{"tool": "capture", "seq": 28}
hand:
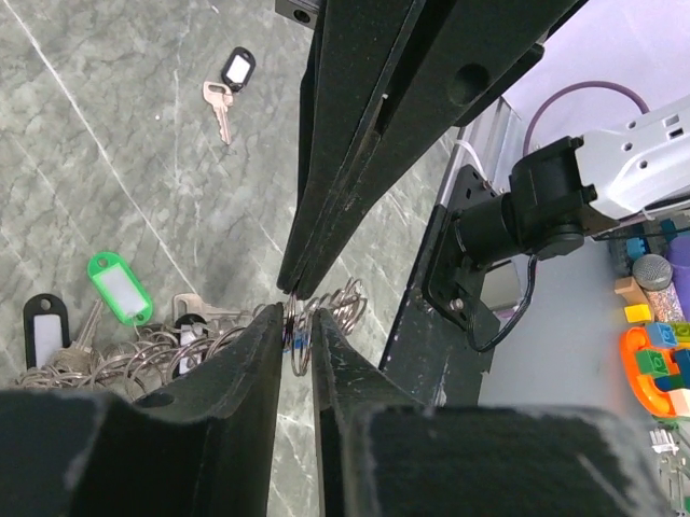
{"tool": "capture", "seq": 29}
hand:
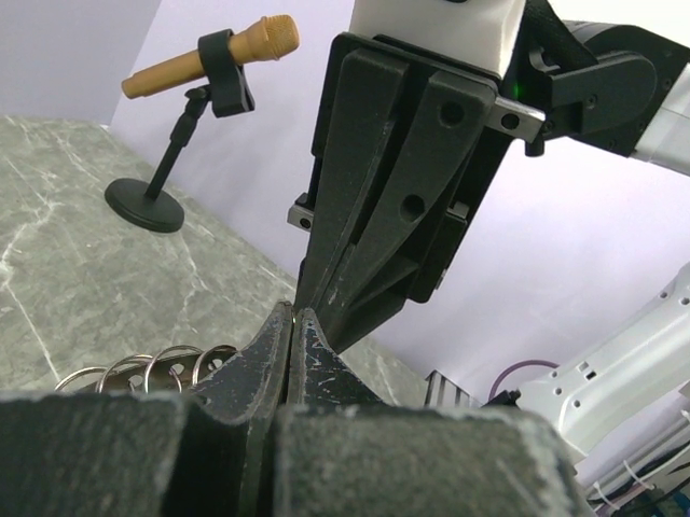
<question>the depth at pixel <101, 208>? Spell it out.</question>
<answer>Fifty-eight centimetres</answer>
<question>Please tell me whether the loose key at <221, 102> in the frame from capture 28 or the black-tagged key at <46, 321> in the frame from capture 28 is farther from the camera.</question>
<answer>The loose key</answer>
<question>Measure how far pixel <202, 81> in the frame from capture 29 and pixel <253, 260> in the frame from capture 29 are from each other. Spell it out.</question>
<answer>Thirty centimetres</answer>
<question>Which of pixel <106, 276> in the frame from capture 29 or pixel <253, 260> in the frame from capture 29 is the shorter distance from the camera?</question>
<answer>Pixel <106, 276> in the frame from capture 29</answer>
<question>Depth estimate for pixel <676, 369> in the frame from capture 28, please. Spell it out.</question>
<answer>Sixty-eight centimetres</answer>
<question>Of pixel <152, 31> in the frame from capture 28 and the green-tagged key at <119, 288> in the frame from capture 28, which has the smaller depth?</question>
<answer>The green-tagged key at <119, 288> in the frame from capture 28</answer>
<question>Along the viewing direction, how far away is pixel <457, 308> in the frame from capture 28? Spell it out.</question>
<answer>Forty-five centimetres</answer>
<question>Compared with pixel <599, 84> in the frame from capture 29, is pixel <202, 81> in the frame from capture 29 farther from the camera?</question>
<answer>Yes</answer>
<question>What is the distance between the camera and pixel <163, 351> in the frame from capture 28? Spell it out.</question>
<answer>Twenty-seven centimetres</answer>
